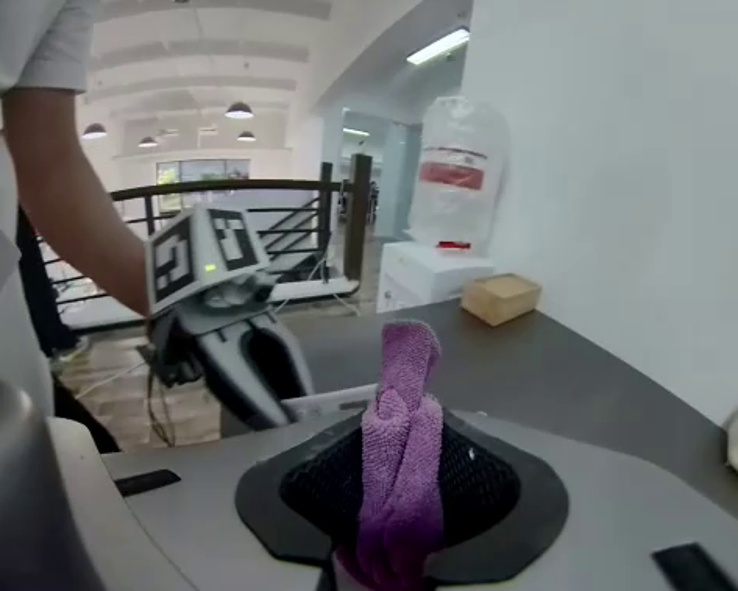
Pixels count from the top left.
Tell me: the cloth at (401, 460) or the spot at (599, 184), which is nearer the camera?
The cloth at (401, 460).

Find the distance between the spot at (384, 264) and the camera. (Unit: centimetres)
81.7 cm.

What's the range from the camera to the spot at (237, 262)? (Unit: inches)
7.1 in.

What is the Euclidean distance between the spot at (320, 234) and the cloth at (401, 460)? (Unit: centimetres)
220.9 cm.

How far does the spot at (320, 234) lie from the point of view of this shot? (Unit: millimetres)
2148 mm.

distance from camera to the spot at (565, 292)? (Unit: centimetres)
50.8 cm.

